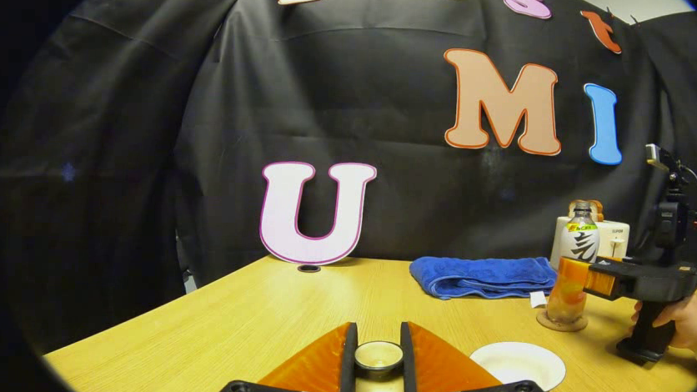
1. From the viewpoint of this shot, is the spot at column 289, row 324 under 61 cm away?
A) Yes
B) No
A) Yes
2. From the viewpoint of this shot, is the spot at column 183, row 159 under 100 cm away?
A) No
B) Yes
B) Yes
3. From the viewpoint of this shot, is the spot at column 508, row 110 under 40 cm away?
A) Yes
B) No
B) No
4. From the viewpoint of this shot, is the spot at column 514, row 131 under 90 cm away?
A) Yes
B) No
A) Yes
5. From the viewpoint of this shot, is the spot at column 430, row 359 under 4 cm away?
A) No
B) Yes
A) No
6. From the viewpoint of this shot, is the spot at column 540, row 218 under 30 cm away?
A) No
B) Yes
A) No
